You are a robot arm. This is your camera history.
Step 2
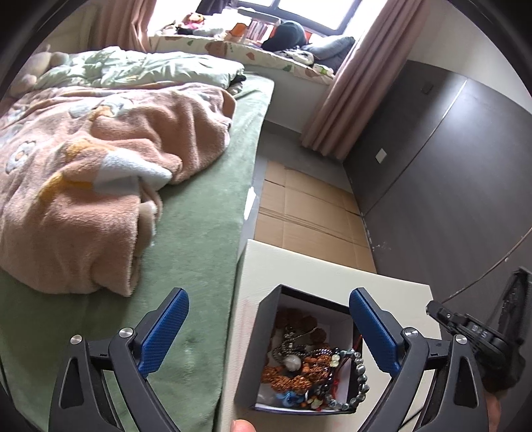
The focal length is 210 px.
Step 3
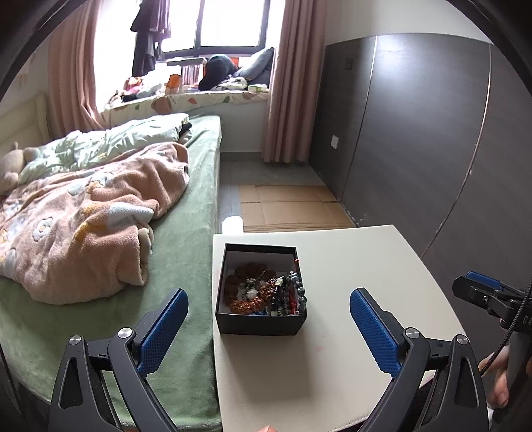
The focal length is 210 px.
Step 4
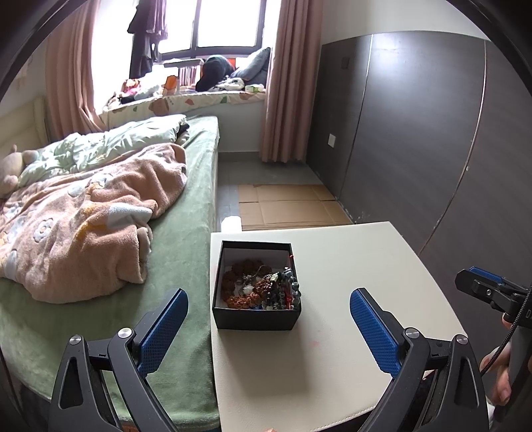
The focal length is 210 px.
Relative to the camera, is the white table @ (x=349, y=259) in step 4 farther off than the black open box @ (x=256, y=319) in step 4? yes
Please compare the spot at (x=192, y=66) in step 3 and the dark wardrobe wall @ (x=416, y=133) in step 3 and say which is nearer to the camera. dark wardrobe wall @ (x=416, y=133) in step 3
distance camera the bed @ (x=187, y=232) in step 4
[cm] 38.4
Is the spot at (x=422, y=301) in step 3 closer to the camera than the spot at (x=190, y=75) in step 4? yes
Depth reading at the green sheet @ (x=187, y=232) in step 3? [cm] 37.9
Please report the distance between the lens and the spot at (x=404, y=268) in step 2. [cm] 79.7
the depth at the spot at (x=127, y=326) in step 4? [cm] 22.2
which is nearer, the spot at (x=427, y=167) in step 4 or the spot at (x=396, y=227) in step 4 spot at (x=427, y=167) in step 4
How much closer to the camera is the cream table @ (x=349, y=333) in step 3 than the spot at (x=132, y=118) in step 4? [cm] 99.7
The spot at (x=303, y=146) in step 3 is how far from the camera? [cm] 165.1
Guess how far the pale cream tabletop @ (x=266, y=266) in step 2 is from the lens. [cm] 25.6
